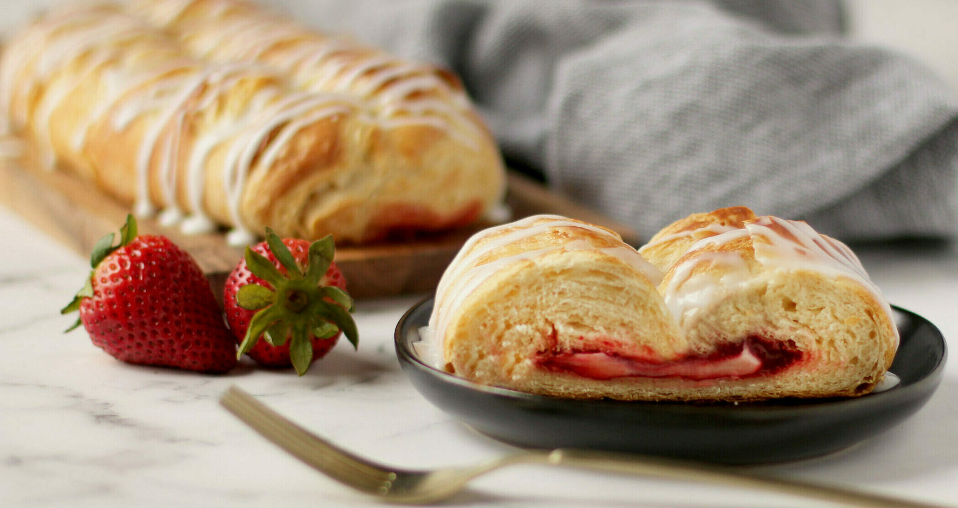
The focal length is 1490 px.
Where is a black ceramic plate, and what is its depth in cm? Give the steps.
Position in the image: (679, 417)
Edge pixels: (419, 390), (917, 409)
Apparent span = √((917 - 419)² + (409 - 390)²) = 498 px
True span ≈ 11.7 cm
Depth = focal length · true span / apparent span = 1490 · 11.7 / 498 = 35.0 cm
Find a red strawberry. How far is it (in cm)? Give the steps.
Position in the image: (151, 306)
Edge pixels: (92, 258), (232, 367)
Apparent span = √((232 - 92)² + (367 - 258)²) = 177 px
True span ≈ 5.0 cm
Depth = focal length · true span / apparent span = 1490 · 5.0 / 177 = 42.1 cm
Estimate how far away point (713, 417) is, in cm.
34.2
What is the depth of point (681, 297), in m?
0.363
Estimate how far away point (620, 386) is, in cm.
36.3
